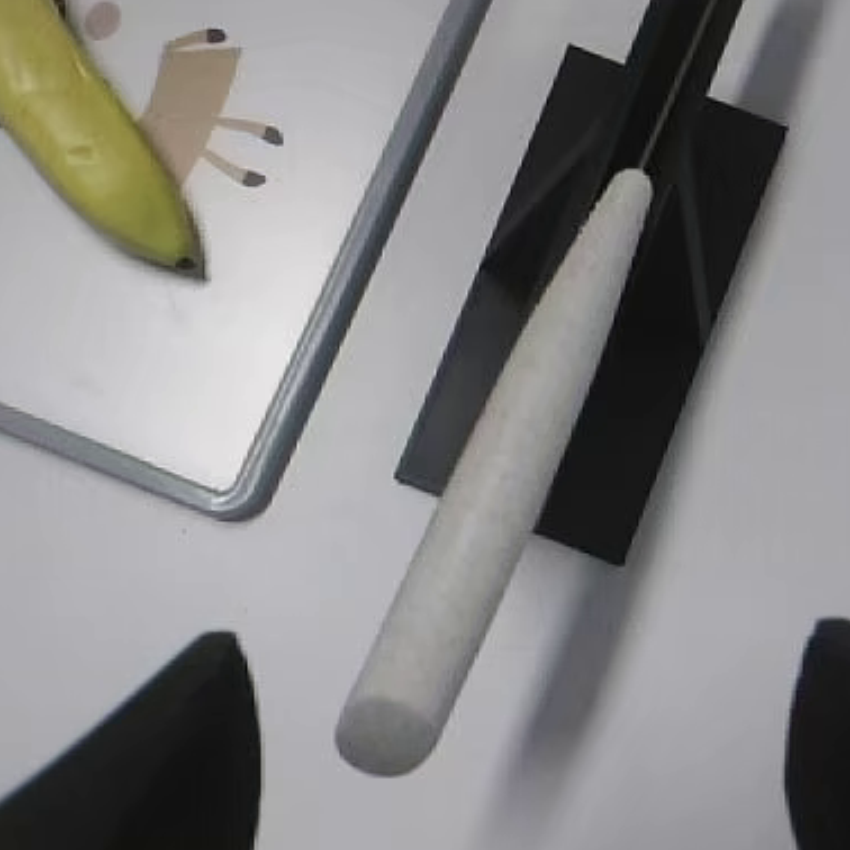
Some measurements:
The separation between the fingertips and the handle near (457, 576) measures 8.3 cm.
The gap from the gripper tips to the banana near (19, 52) is around 29.7 cm.
